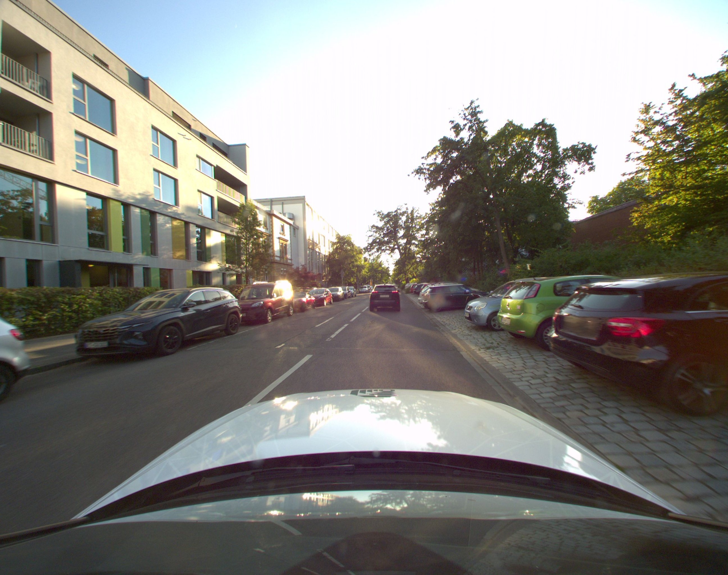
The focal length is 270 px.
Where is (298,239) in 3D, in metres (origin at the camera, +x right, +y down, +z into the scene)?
(-12.93, -8.40, 49.81)

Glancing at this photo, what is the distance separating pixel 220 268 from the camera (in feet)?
82.4

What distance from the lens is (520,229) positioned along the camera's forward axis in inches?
728

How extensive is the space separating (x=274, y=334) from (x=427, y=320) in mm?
6090

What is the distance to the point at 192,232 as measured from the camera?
21.8 m

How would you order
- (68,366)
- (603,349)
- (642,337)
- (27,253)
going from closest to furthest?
(642,337), (603,349), (68,366), (27,253)

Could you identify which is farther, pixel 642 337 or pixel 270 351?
pixel 270 351

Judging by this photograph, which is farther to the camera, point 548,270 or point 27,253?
point 27,253

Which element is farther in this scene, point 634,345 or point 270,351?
point 270,351

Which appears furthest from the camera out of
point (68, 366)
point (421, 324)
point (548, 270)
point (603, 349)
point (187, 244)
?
point (187, 244)

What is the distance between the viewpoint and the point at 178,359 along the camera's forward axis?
20.1ft

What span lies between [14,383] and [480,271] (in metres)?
26.3

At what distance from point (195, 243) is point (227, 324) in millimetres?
16724

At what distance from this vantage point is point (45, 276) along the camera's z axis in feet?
41.0

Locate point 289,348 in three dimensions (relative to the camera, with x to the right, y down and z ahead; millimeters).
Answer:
(-1893, 1491, 6528)

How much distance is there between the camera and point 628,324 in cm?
310

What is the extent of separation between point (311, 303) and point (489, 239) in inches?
582

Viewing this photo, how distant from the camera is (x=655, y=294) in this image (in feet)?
10.2

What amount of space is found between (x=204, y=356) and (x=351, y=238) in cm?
5697

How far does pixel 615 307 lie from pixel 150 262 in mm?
22773

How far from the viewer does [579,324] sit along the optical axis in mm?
3707

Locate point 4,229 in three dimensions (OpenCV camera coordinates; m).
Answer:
(-12.22, -1.87, 9.13)

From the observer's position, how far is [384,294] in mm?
14816
